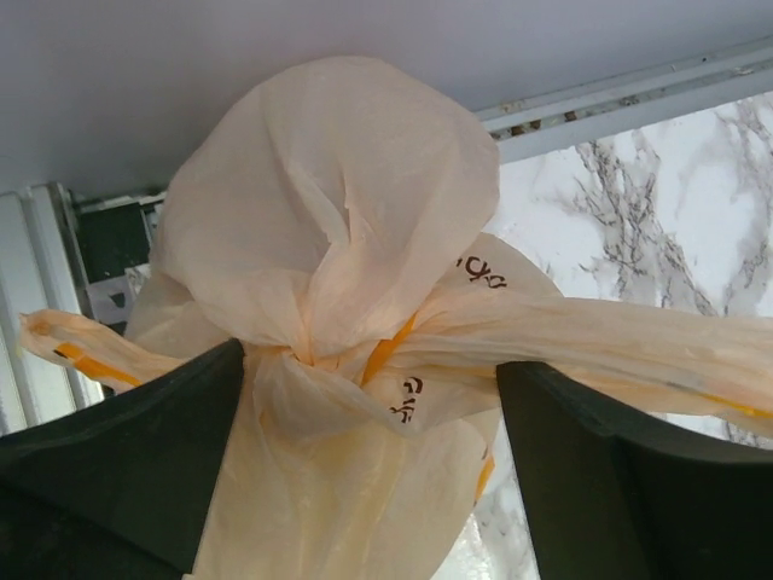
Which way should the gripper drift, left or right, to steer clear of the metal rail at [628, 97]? Left.
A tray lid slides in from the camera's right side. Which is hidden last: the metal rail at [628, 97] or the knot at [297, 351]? The knot.
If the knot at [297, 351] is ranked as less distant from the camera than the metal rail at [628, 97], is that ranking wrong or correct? Correct.
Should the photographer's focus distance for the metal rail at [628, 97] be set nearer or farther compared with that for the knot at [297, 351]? Farther.
